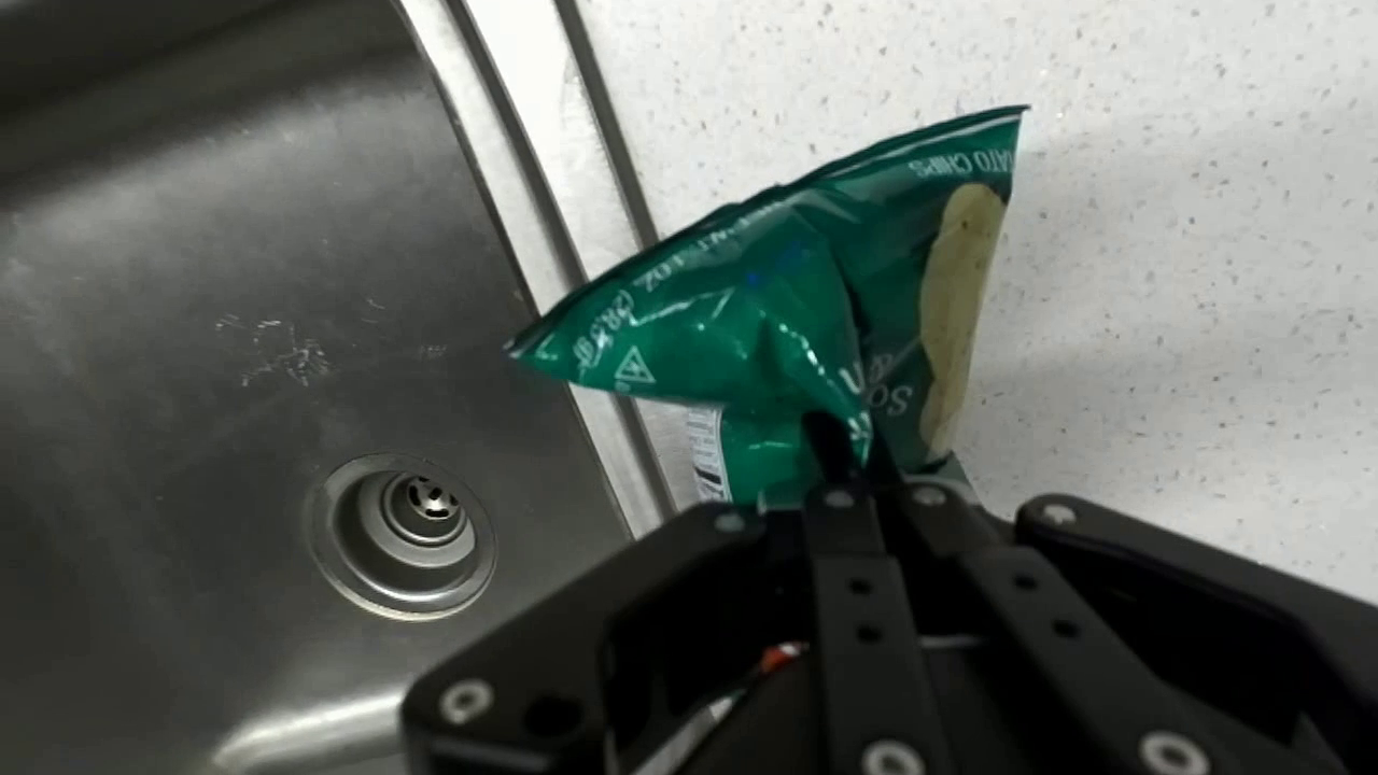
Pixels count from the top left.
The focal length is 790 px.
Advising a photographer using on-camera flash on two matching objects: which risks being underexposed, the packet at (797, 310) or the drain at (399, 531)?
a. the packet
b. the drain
b. the drain
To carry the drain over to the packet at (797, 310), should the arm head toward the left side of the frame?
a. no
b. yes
a. no
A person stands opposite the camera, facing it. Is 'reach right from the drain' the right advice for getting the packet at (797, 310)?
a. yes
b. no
b. no
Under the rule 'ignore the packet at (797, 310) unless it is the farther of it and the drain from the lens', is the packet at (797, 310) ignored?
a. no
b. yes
b. yes
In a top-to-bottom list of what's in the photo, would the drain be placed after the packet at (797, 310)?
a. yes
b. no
a. yes
